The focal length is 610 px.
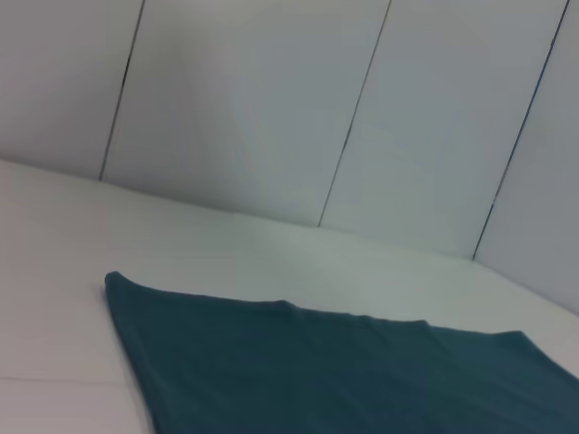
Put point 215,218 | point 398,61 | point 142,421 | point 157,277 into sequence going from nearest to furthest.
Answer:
point 142,421 < point 157,277 < point 215,218 < point 398,61

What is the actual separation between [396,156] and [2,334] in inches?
34.02

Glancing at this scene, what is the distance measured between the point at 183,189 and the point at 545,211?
696mm

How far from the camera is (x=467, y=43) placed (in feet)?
3.770

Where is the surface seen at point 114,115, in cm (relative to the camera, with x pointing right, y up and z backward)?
(-27.0, 15.7, -94.6)

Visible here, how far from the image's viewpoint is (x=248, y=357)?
503 millimetres

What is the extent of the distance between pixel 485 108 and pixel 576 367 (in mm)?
601

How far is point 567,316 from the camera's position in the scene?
3.458ft

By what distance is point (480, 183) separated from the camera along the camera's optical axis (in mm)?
1266

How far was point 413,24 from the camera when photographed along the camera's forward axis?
1092 mm

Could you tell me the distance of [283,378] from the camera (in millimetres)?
482

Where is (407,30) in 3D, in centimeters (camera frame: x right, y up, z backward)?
(21.0, 33.2, -109.1)

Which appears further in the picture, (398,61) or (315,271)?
(398,61)

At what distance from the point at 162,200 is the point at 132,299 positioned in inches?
18.20

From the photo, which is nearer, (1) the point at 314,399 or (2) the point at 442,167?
(1) the point at 314,399

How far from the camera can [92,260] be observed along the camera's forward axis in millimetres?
618

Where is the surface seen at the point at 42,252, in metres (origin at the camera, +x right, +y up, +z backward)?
(-0.241, -0.035, -0.597)

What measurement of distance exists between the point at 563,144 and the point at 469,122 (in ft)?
0.589

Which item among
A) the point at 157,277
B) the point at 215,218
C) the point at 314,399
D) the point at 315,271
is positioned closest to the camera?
the point at 314,399

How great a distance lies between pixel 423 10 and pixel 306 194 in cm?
38.5

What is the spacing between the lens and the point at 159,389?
40.5 cm

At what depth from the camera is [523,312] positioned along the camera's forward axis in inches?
38.55

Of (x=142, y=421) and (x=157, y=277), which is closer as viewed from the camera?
(x=142, y=421)
